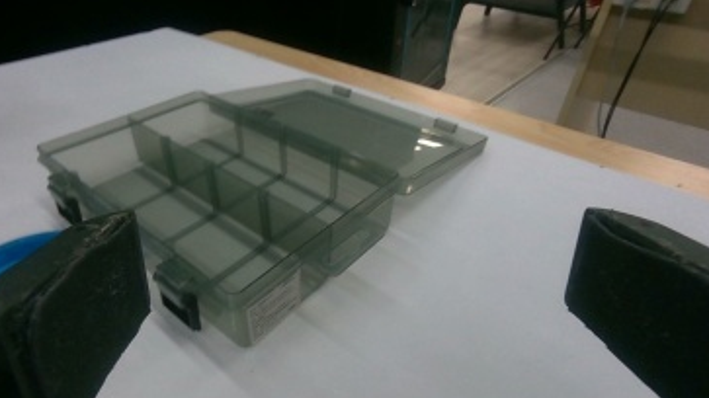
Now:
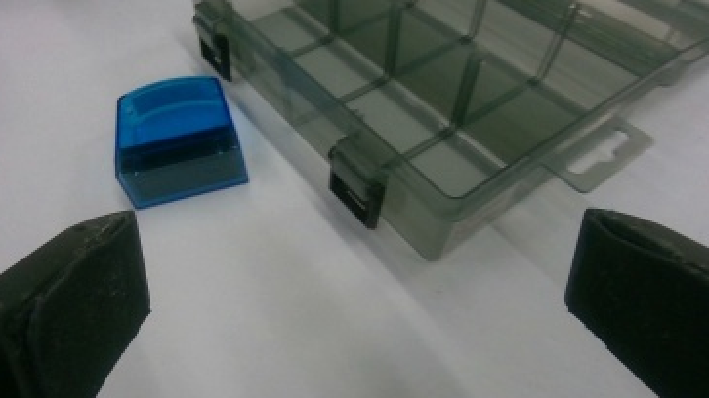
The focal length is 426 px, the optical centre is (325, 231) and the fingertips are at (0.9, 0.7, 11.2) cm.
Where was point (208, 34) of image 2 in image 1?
[60, 197]
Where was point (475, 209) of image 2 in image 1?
[260, 299]
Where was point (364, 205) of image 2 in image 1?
[182, 313]
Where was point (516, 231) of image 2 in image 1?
[315, 314]
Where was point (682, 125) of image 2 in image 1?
[434, 219]
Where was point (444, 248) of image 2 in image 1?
[250, 335]
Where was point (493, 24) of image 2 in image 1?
[295, 163]
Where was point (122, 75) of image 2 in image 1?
out of view
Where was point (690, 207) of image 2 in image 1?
[438, 274]
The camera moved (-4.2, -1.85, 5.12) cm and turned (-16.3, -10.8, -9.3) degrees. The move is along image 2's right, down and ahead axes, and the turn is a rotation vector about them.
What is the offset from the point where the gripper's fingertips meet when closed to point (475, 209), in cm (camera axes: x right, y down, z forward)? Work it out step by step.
In image 1: (260, 299)
Lens distortion: small
With the camera's turn undone = (260, 299) rotated by (16.3, 10.8, 9.3) degrees = (341, 172)
Disparity in x = 341 - 475 = -134 px
Pixels from centre = 341 - 325 = 16 px
Depth = (focal length * move right - pixels from centre * move ahead) / disparity = (426 * (-4.2) - 16 * 5.12) / (-134) = (-1789.2 - 81.92) / (-134) = -1871.12 / (-134) = 14.0 cm
Right of the camera = (x - centre x) * depth / focal length = (475 - 325) * 14.0 / 426 = 4.9 cm
Down from the camera = (y - centre y) * depth / focal length = (209 - 231) * 14.0 / 426 = -0.7 cm
Offset = (right, down, depth) - fingertips = (4.9, -0.7, 14.0) - (0.9, 0.7, 11.2) = (4.0, -1.4, 2.8) cm
Between the fingers? no
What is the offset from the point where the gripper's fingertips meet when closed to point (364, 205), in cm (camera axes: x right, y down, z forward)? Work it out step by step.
In image 1: (182, 313)
Lens distortion: small
With the camera's turn undone = (182, 313) rotated by (16.3, 10.8, 9.3) degrees = (267, 173)
Disparity in x = 267 - 364 = -97 px
Pixels from centre = 267 - 325 = -58 px
Depth = (focal length * move right - pixels from centre * move ahead) / disparity = (426 * (-4.2) - (-58) * 5.12) / (-97) = (-1789.2 - (-296.96)) / (-97) = -1492.24 / (-97) = 15.4 cm
Right of the camera = (x - centre x) * depth / focal length = (364 - 325) * 15.4 / 426 = 1.4 cm
Down from the camera = (y - centre y) * depth / focal length = (205 - 231) * 15.4 / 426 = -0.9 cm
Offset = (right, down, depth) - fingertips = (1.4, -0.9, 15.4) - (0.9, 0.7, 11.2) = (0.5, -1.6, 4.2) cm
Between the fingers? no
